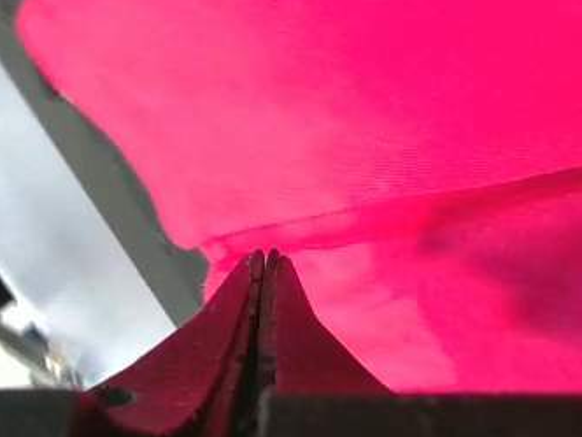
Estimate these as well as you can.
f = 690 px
Input: How much farther than point [58, 276] is point [27, 297] from the camera, in centimeters?
Output: 10.5 centimeters
Input: What's the spatial distance between point [174, 86] and point [27, 297], in centimeters?
Output: 43.5 centimeters
Input: What depth does the camera see point [153, 153] at, in centimeters?
Output: 24.0 centimeters
Input: Report the depth value at point [377, 18]. Answer in centimeters.
Output: 13.8 centimeters
Input: Point [225, 293] to point [58, 276], how far, in centimeters?
Output: 38.9 centimeters
Input: How far from the camera would you say point [314, 195] is, in centimeters?
Output: 18.3 centimeters
Input: Which lies at the greater depth: point [174, 86] or point [225, 293]?
Output: point [174, 86]
Input: Length of the straight line joining point [153, 153] and point [377, 18], in centimeters?
Output: 12.2 centimeters
